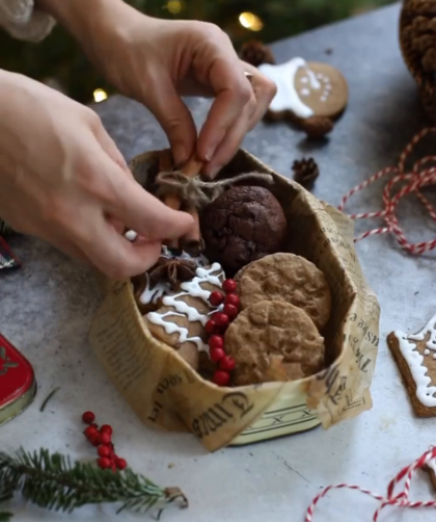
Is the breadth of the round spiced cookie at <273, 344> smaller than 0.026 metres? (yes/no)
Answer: no
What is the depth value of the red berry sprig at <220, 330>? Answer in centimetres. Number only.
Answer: 68.3
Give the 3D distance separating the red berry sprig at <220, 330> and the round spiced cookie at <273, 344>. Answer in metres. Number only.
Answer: 0.042
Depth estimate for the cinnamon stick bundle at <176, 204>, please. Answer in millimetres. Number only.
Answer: 731
